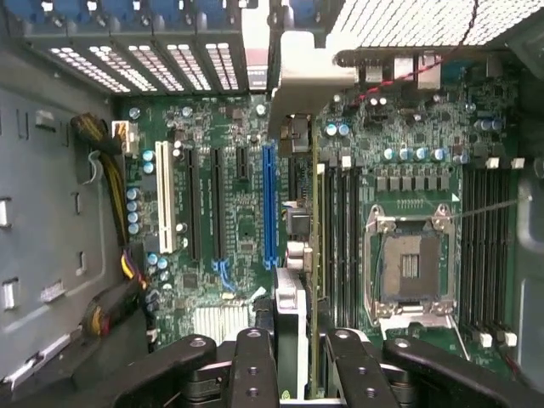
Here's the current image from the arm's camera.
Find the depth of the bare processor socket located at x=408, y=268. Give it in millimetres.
277 mm
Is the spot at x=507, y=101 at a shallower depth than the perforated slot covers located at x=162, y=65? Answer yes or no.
no
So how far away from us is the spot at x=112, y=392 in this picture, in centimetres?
7.7 cm
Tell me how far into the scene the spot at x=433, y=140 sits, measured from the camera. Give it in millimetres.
271 mm
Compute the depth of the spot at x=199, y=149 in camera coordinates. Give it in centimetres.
26.8 cm
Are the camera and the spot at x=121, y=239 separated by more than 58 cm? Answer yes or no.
no
